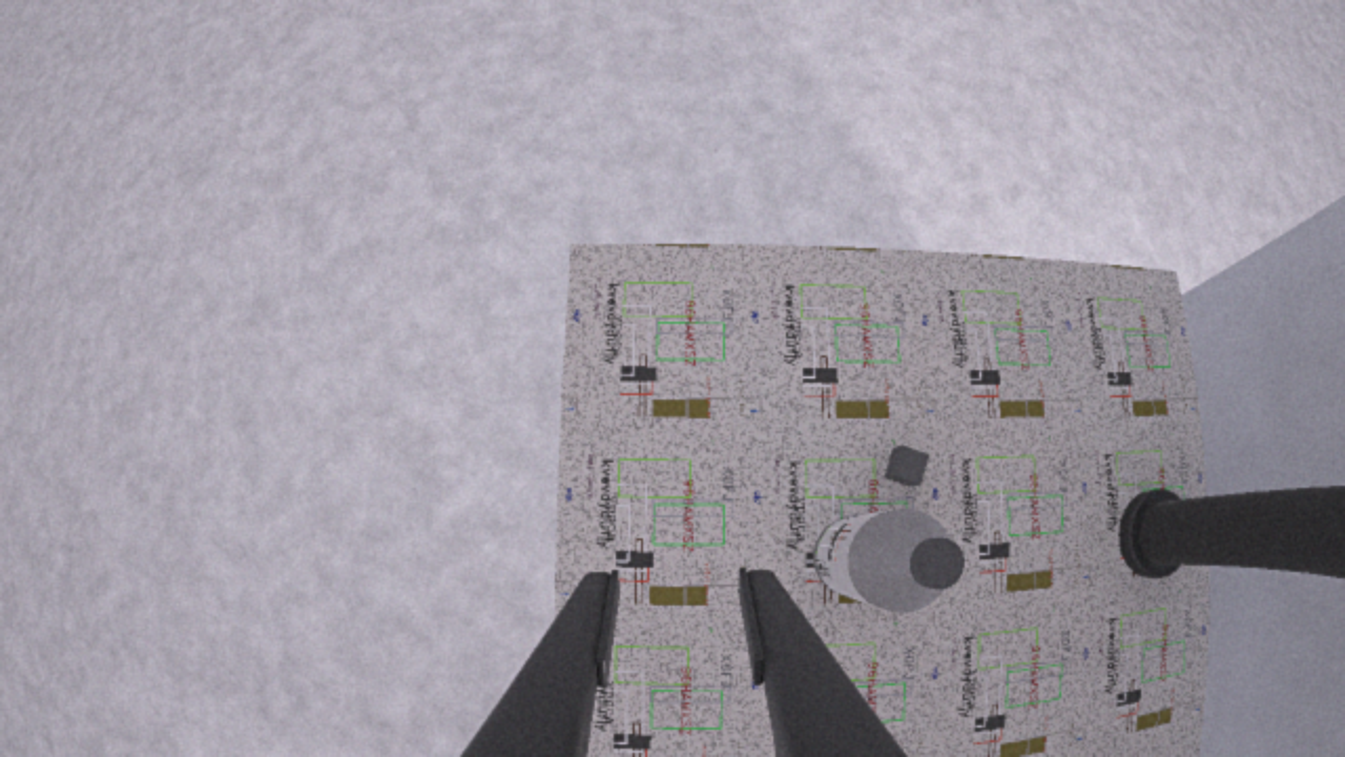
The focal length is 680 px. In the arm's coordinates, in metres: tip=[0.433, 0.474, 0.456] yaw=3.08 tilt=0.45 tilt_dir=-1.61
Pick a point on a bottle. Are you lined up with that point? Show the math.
Bottle: at (887, 560)
Where the gripper would land: (684, 549)
Gap right in the image ~ 0.126 m
Gap up in the image ~ -0.009 m
Image right, in the arm's axes = (cos(yaw), sin(yaw)) = (cos(3.08), sin(3.08)) = (-0.998, 0.062)
Image up, in the arm's axes = (-sin(yaw), cos(yaw)) = (-0.062, -0.998)
Move = gap right * image right + gap up * image up = 0.126 * (-0.998, 0.062) + (-0.009) * (-0.062, -0.998) = (-0.125, 0.017) m
Target = tip + move = (0.433, 0.474) + (-0.125, 0.017) = (0.308, 0.491) m
Length of the move = sqrt((-0.125)**2 + 0.017**2) = 0.126 m
Lined up (within 0.02 m)? 0.126 >= 0.02, so no
